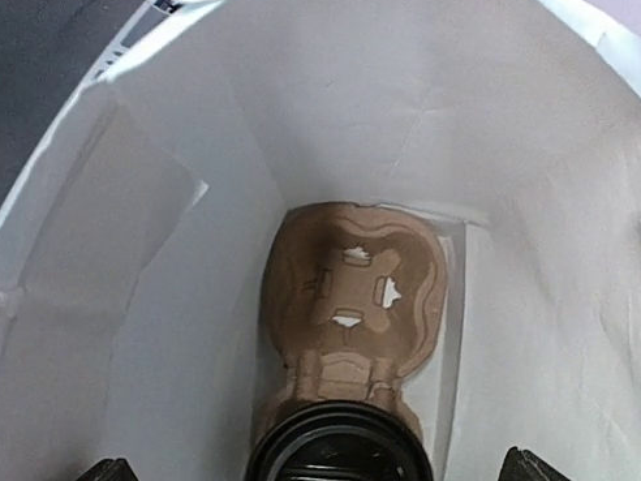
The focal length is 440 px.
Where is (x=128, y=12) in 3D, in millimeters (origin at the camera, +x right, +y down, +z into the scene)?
(-170, -207, 338)

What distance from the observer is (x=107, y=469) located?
81 mm

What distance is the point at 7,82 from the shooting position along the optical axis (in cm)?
29.2

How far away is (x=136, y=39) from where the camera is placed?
1.093 feet

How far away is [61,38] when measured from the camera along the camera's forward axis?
315 mm

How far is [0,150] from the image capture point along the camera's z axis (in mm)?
281

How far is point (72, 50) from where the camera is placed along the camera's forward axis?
31.5 centimetres

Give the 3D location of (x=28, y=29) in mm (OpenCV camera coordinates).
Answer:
(-259, -193, 307)

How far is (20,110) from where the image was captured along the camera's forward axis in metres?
0.29

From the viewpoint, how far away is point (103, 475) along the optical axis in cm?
7.9

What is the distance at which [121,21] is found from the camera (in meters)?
0.33
